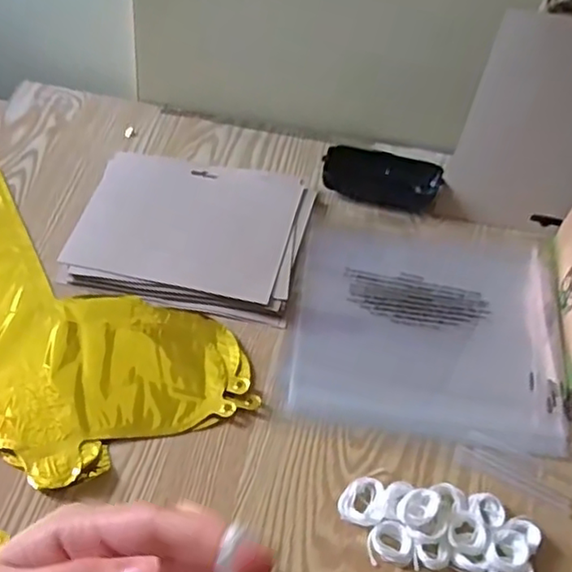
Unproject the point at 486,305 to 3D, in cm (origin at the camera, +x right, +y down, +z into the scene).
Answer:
(16.6, 2.4, 60.3)

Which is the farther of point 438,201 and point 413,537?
point 438,201

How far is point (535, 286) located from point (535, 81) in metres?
0.173

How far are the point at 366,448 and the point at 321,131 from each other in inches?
16.61

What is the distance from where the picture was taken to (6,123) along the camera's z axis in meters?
0.720

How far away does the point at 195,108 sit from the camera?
2.525 ft

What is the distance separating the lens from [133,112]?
2.475 ft

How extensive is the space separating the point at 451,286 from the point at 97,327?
314 mm

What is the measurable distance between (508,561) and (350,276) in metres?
0.278

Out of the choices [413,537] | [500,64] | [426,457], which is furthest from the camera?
[500,64]

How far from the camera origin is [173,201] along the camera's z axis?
2.111 feet

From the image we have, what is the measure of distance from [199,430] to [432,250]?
0.986 feet

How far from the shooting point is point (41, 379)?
1.555 ft

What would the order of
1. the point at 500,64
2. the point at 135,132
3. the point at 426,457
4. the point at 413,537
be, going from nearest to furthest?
the point at 413,537 < the point at 426,457 < the point at 500,64 < the point at 135,132

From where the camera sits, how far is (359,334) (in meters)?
0.559

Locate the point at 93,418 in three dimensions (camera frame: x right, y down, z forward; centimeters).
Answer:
(-14.6, 9.9, 45.4)

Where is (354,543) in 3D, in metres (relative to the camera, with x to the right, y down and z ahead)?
(0.047, 0.175, 0.419)

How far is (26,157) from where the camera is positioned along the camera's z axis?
68.3 cm

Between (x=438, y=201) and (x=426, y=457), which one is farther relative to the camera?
(x=438, y=201)

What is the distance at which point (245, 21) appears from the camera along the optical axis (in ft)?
2.384

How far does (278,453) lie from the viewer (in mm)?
461

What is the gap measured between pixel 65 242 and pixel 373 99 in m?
0.369

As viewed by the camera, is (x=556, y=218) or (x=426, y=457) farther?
(x=556, y=218)
